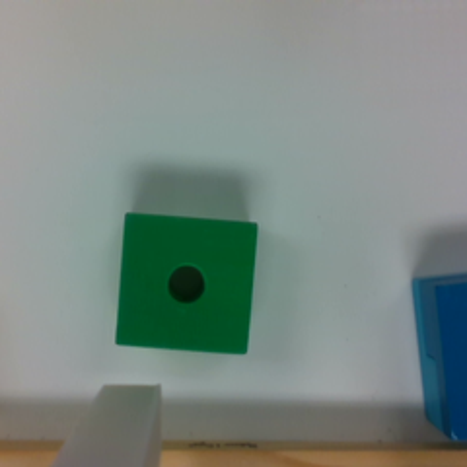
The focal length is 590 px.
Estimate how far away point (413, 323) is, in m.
0.297
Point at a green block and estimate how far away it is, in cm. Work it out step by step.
Location: (187, 267)
Edge pixels: (120, 278), (252, 288)
Size in the image = √((252 − 120)² + (288 − 278)²) = 132 px
True size ≈ 5.9 cm
Depth = focal length × true size ÷ size in the image = 590 × 5.9 ÷ 132 = 26.4 cm
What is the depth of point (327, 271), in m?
0.296
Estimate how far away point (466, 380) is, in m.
0.267
